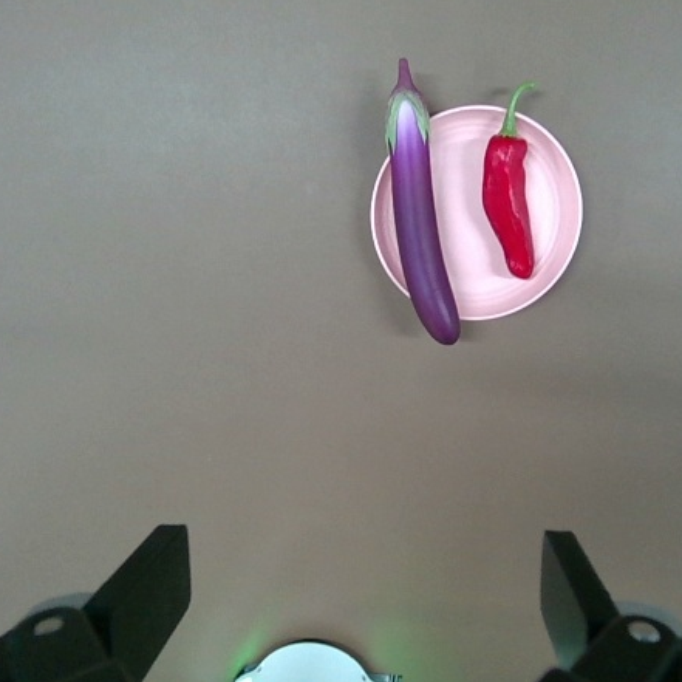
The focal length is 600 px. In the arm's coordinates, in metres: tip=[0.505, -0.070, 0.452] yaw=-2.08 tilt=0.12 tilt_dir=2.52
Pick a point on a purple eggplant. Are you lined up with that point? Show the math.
Purple eggplant: pixel (407, 130)
Going straight down, the gripper lands at: (400, 305)
Offset right in the image ≈ 0.011 m
Offset up in the image ≈ 0.162 m
Image right, in the arm's axes = (cos(yaw), sin(yaw)) = (cos(-2.08), sin(-2.08)) = (-0.487, -0.873)
Image up, in the arm's axes = (-sin(yaw), cos(yaw)) = (0.873, -0.487)
Move = offset right × image right + offset up × image up = 0.011 × (-0.487, -0.873) + 0.162 × (0.873, -0.487) = (0.136, -0.088) m
New position = tip + move = (0.505, -0.070) + (0.136, -0.088) = (0.641, -0.158) m
Length of the move = √(0.136² + (-0.088)²) = 0.162 m
Lined up (within 0.02 m)? 0.162 ≥ 0.02, so no
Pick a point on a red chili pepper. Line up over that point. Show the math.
Red chili pepper: pixel (503, 186)
Going straight down, the gripper lands at: (400, 305)
Offset right in the image ≈ 0.098 m
Offset up in the image ≈ 0.116 m
Image right, in the arm's axes = (cos(yaw), sin(yaw)) = (cos(-2.08), sin(-2.08)) = (-0.487, -0.873)
Image up, in the arm's axes = (-sin(yaw), cos(yaw)) = (0.873, -0.487)
Move = offset right × image right + offset up × image up = 0.098 × (-0.487, -0.873) + 0.116 × (0.873, -0.487) = (0.054, -0.142) m
New position = tip + move = (0.505, -0.070) + (0.054, -0.142) = (0.559, -0.212) m
Length of the move = √(0.054² + (-0.142)²) = 0.152 m
Lined up before moving (within 0.02 m)? 0.152 ≥ 0.02, so no
